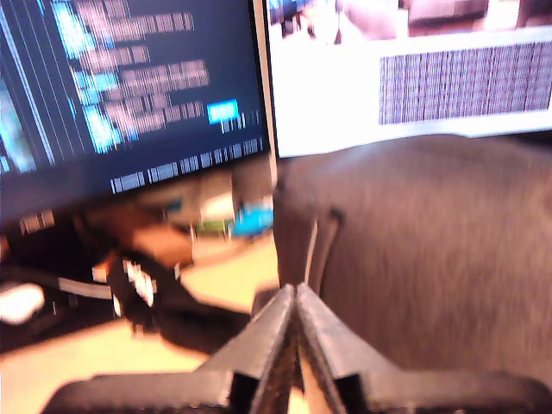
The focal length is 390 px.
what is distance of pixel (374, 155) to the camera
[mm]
Roughly 394 mm.
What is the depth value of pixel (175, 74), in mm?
The camera is 470 mm from pixel (175, 74).
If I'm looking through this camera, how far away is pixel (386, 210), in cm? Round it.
Depth: 31 cm.
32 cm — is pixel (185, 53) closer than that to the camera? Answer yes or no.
no
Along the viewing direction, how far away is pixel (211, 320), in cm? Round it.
About 41 cm from the camera.
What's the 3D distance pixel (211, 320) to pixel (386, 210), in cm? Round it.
22 cm or so.
